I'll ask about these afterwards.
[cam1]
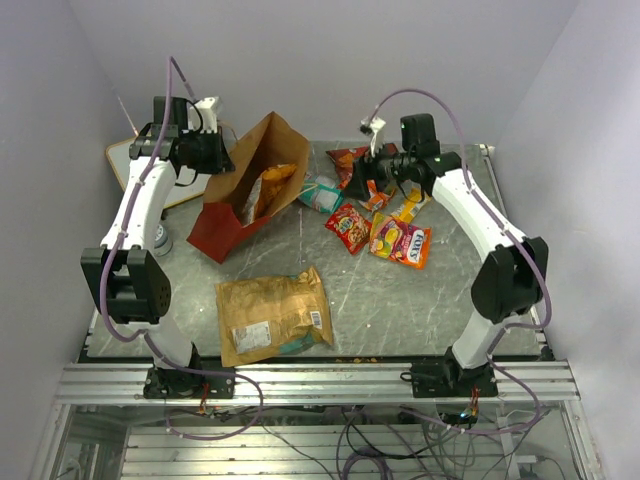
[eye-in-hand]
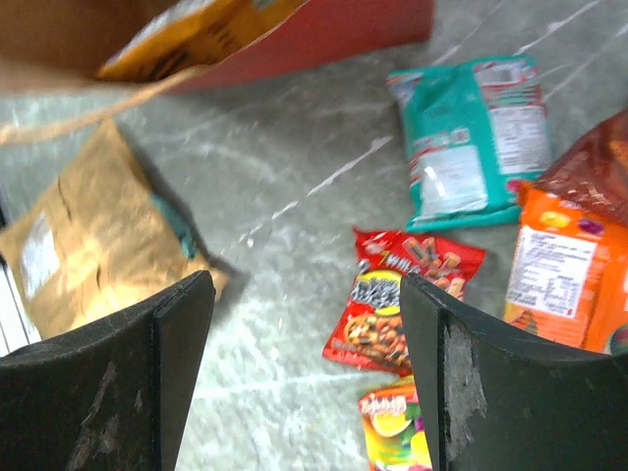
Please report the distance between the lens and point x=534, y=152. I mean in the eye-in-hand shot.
0.324 m from the camera.
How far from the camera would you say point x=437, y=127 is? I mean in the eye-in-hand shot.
Looks like 0.335 m.
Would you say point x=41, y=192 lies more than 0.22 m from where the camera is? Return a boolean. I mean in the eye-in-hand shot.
true
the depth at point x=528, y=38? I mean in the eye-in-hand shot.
0.358 m or so.
